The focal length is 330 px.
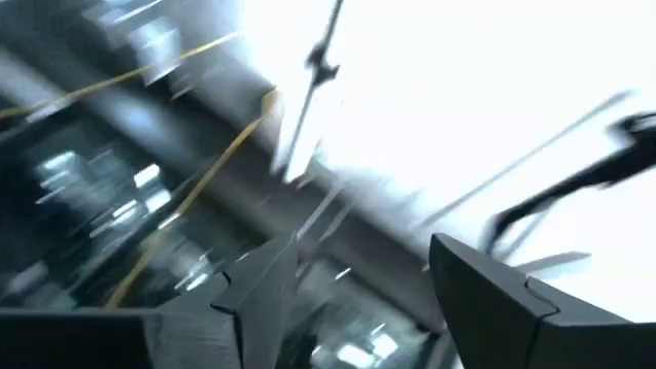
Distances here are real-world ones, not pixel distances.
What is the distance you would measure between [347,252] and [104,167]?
2614mm

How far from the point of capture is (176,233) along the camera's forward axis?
3279mm

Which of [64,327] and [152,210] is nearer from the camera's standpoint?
[64,327]

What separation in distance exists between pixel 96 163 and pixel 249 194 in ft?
4.978

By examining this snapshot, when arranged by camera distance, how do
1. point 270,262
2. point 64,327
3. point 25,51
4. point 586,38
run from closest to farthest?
point 64,327, point 270,262, point 586,38, point 25,51

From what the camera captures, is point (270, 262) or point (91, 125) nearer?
point (270, 262)

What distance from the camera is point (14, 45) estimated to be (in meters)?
2.947

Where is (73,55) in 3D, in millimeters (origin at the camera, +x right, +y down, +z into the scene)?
(-2365, -1202, 3107)

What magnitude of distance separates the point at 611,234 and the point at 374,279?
2.336 m

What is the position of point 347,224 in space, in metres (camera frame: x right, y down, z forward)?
(0.219, 0.441, 3.707)

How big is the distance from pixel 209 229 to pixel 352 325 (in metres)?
1.801

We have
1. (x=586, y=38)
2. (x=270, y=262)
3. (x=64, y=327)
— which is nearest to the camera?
(x=64, y=327)

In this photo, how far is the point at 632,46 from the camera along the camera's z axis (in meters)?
1.246

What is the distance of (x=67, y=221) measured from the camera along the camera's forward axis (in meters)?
3.125

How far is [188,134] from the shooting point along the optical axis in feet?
11.223

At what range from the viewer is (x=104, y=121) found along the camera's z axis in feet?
10.828

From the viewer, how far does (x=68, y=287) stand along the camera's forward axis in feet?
9.840

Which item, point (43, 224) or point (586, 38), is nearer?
point (586, 38)

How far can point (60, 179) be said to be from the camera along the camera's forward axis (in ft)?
10.432

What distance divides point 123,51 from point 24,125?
3.789 feet

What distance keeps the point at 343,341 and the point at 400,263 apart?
1040 millimetres

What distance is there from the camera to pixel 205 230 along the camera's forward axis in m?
3.349

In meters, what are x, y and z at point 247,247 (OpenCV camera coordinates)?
(-0.817, 0.646, 3.401)
